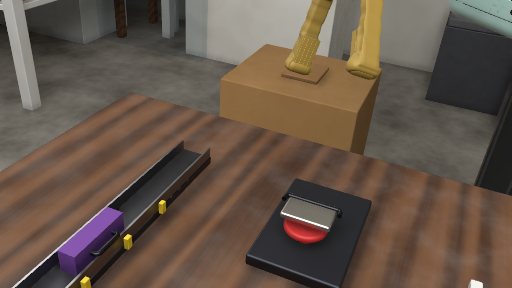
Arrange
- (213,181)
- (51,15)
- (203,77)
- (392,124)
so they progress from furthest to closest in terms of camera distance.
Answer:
(51,15), (203,77), (392,124), (213,181)

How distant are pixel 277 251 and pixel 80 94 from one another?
2.14 m

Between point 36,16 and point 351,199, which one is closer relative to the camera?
point 351,199

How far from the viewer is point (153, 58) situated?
291.9 centimetres

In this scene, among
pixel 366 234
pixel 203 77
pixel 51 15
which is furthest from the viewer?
pixel 51 15

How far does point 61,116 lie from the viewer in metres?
2.25

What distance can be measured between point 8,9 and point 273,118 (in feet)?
4.07

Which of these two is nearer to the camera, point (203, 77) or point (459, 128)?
point (459, 128)

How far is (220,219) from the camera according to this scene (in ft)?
2.01

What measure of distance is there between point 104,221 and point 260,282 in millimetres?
186

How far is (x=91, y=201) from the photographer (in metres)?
0.62

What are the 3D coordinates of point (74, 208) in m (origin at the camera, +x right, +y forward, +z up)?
(-0.230, 0.611, -0.082)

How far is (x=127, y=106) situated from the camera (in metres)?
0.85

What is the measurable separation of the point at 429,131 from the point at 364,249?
193.8 centimetres

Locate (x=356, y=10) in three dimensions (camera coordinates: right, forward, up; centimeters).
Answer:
(63.6, 305.6, 84.5)

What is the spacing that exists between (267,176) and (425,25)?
2570 millimetres

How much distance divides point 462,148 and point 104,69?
76.14 inches

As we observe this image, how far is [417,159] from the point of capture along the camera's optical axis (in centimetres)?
214.2

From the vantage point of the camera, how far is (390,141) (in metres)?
2.26

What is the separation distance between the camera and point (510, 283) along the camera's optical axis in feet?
1.81

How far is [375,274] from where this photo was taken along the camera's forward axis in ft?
1.80

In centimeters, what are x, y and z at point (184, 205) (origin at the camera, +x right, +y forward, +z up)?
(-9.3, 63.1, -8.0)

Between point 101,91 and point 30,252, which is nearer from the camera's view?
point 30,252
